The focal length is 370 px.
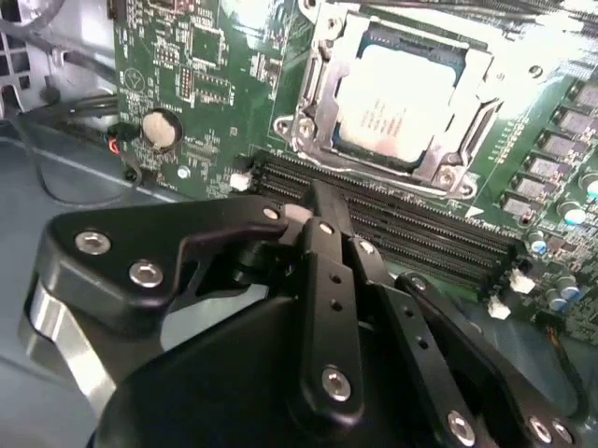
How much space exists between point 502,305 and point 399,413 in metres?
0.145

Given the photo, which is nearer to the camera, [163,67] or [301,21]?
[301,21]

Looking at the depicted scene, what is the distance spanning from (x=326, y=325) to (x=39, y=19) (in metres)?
0.243

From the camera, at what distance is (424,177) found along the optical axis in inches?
6.86

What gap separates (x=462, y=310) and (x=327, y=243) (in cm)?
13.2

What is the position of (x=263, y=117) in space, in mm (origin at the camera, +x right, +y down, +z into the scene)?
(-18, -53, 188)

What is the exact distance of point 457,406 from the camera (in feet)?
0.228

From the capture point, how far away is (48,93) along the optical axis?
23.5 cm

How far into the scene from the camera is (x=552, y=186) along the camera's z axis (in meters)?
0.166

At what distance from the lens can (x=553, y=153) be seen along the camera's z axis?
0.153m

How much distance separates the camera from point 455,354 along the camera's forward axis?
0.099 m

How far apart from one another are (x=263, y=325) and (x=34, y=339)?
4.7 centimetres

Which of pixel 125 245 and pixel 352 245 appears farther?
pixel 352 245

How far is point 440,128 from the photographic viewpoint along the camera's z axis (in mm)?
161

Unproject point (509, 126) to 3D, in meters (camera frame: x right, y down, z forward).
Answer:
(0.092, -0.041, 0.158)

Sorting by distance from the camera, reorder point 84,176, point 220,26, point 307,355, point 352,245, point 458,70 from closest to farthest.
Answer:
point 307,355 < point 352,245 < point 458,70 < point 220,26 < point 84,176

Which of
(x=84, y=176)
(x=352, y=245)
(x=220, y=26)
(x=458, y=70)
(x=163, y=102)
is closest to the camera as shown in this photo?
(x=352, y=245)

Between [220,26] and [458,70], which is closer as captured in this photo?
[458,70]

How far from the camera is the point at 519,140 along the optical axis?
16.0 cm

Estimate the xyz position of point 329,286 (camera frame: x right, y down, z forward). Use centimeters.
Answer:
(0.8, 1.5, 8.8)

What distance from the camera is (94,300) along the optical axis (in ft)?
0.215

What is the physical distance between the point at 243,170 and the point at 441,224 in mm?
105

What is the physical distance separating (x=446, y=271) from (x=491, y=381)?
12.0 cm
